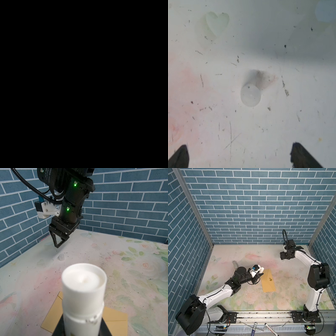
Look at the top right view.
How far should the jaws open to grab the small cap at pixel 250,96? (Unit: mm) ~30mm
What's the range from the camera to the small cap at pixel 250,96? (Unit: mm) ~199mm
